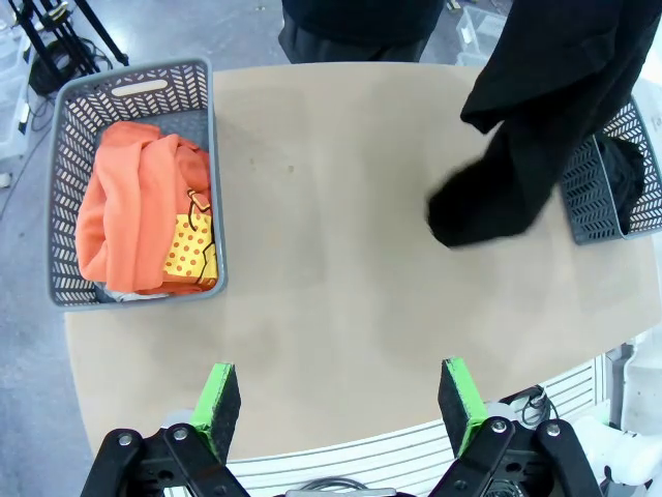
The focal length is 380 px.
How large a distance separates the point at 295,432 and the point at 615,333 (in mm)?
656

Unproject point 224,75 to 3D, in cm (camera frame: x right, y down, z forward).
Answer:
(-17.3, -28.5, 54.9)

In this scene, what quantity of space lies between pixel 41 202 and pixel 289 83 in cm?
138.7

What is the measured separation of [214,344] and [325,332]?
15.6cm

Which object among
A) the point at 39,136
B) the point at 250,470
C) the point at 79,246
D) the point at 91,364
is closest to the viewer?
the point at 79,246

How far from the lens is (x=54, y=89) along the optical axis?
1.326m

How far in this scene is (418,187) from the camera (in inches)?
22.35

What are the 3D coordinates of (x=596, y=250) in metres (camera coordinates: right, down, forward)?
(0.531, 0.001, 0.615)

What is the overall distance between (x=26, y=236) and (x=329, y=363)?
1526 mm

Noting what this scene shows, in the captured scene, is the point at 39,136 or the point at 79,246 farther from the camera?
the point at 39,136

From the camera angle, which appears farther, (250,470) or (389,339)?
(250,470)

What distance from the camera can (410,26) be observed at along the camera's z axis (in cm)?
67.8

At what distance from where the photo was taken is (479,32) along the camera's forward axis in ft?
5.821

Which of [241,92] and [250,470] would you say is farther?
[250,470]

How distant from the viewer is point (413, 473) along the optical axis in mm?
641

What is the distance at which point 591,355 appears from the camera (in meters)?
0.581

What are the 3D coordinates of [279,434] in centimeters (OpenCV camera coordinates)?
(-7.2, 26.2, 48.3)

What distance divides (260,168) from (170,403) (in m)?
0.366

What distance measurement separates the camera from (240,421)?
47.7cm

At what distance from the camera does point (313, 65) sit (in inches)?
22.66

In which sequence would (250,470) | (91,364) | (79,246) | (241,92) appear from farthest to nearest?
(250,470) → (241,92) → (91,364) → (79,246)

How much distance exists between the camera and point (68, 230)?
0.407 m
